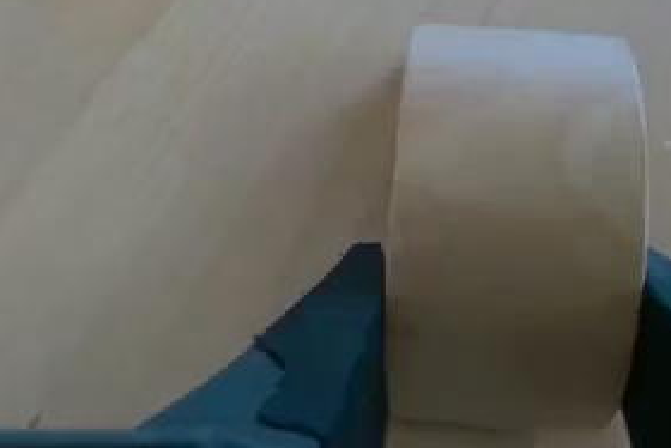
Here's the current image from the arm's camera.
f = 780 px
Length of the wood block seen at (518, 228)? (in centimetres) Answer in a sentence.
The length of the wood block seen at (518, 228) is about 5.2 cm.
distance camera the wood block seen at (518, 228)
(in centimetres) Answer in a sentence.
The depth of the wood block seen at (518, 228) is 9.0 cm.
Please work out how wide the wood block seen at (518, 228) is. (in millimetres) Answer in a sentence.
The wood block seen at (518, 228) has a width of 30 mm.
